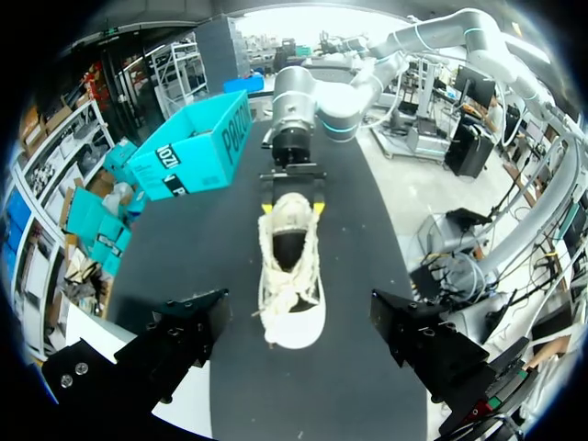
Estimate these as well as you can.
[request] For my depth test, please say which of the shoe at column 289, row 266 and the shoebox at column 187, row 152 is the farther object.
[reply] The shoebox.
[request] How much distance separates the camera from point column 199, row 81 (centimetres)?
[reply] I'd say 288.2 centimetres.
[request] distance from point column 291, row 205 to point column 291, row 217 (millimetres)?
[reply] roughly 23 millimetres
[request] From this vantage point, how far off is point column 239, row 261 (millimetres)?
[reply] Close to 344 millimetres.
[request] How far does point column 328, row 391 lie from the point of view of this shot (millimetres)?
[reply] Close to 206 millimetres.
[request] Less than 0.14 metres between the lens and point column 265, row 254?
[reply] no
